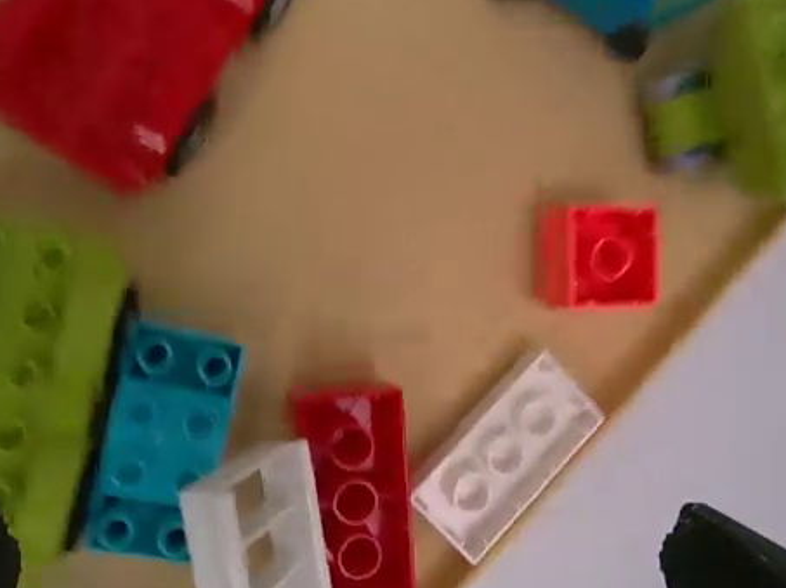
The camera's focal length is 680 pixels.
> Tell me whether the red wheeled toy car is left or right of the end effector.
Left.
> Tell me whether the small red brick at [599, 255] is left or right of the end effector.
Right.
> Tell me whether the white openwork brick at [273, 574] is left or right of the end effector.
Left.
> Tell me whether the teal studded brick at [162, 434] is left or right of the end effector.
Left.
> Tell me whether the white studded brick at [509, 453] is left or right of the end effector.
Right.
